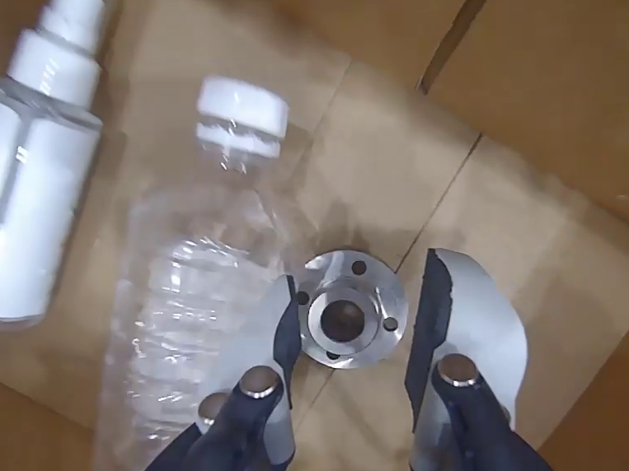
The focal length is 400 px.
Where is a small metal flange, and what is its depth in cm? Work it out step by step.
Pixel: (345, 319)
Edges: (346, 249), (359, 366)
Size in the image = √((359 − 346)² + (366 − 249)²) = 118 px
Actual size ≈ 5.4 cm
Depth = focal length × actual size / size in the image = 400 × 5.4 / 118 = 18.3 cm
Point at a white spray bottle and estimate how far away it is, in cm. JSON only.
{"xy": [19, 195], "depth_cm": 14.3}
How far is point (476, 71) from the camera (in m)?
0.12
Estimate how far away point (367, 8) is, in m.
0.12
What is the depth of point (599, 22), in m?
0.07
